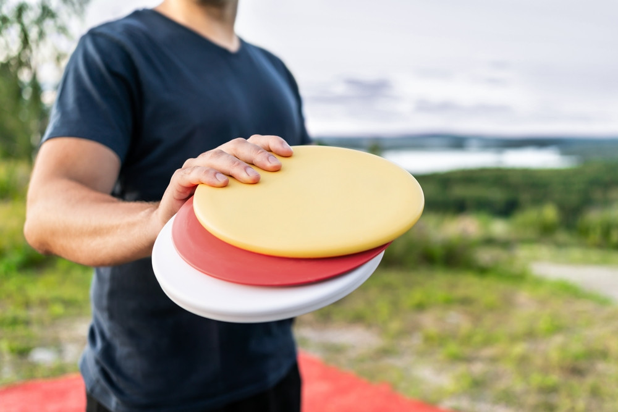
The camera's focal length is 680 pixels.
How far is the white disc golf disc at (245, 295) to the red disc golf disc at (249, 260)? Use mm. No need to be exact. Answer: 39 millimetres
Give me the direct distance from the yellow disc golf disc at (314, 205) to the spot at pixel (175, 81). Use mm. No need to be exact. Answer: 328 millimetres
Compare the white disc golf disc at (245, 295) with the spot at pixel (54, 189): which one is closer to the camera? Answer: The white disc golf disc at (245, 295)
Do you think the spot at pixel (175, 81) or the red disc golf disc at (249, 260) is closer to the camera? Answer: The red disc golf disc at (249, 260)
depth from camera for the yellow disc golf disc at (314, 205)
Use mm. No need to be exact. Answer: 676 millimetres
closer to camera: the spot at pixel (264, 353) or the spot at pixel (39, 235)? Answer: The spot at pixel (39, 235)
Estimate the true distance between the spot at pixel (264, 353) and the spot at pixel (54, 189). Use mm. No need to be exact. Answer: 381 millimetres
